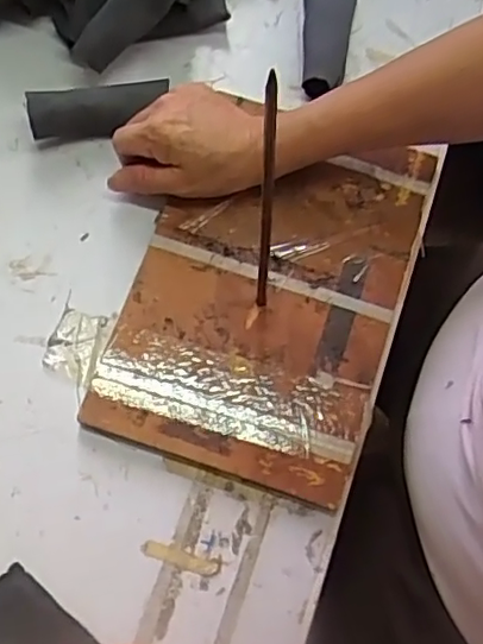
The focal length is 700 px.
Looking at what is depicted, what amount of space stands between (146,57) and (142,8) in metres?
0.045

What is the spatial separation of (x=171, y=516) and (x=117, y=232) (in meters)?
0.209

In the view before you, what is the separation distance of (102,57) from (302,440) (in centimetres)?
31.8

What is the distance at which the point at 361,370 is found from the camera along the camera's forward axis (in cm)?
47.1

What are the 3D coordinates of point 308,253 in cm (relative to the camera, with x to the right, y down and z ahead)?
(4.8, -4.9, 50.0)

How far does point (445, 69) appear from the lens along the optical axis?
1.477ft

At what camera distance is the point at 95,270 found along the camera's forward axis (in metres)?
0.502

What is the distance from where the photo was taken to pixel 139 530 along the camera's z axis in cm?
44.3

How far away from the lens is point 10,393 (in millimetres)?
471

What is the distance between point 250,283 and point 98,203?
0.431 ft

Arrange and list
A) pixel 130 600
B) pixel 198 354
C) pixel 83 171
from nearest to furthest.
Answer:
pixel 130 600 → pixel 198 354 → pixel 83 171

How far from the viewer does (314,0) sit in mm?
574

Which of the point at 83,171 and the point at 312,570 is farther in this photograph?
the point at 83,171

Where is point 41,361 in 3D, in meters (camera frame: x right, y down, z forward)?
(-0.139, 0.028, 0.478)

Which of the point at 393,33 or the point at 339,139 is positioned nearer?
the point at 339,139

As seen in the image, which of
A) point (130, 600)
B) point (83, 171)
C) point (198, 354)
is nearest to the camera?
point (130, 600)

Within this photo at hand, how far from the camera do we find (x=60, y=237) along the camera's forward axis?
50.8 centimetres

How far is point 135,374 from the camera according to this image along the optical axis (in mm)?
463

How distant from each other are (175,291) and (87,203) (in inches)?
3.91

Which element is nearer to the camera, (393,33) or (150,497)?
(150,497)

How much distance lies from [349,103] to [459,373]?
192mm

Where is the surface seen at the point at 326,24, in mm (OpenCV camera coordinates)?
(67, -235, 562)

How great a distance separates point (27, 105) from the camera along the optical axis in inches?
20.02
